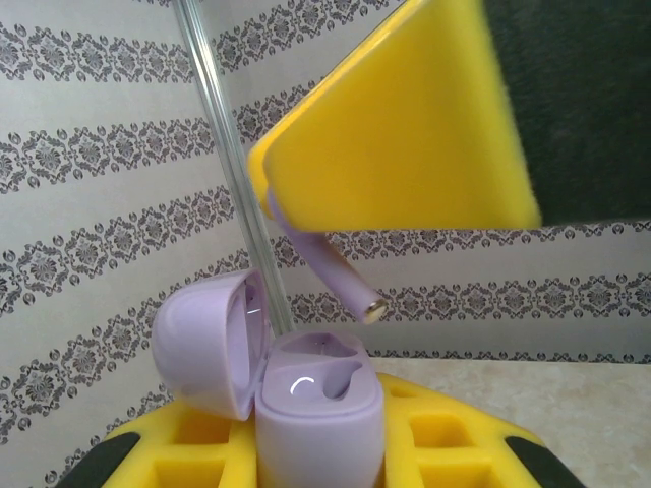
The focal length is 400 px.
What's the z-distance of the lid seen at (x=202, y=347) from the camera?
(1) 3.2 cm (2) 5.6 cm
(2)
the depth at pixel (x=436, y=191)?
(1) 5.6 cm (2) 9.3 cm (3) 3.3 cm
(1)
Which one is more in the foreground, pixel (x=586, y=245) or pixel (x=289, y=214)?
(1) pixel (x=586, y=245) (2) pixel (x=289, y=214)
(2)
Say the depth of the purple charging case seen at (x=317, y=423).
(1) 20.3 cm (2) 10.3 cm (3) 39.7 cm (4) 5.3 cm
(4)
